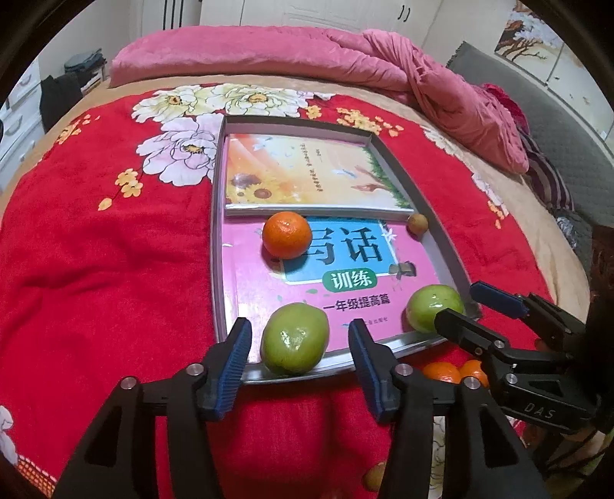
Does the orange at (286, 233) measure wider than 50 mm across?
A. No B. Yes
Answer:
A. No
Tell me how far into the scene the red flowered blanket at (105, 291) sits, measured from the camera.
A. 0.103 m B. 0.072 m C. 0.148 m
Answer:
C. 0.148 m
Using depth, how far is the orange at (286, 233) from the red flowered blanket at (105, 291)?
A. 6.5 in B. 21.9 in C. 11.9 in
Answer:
A. 6.5 in
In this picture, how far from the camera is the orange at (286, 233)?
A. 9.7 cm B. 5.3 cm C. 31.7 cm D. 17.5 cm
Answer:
D. 17.5 cm
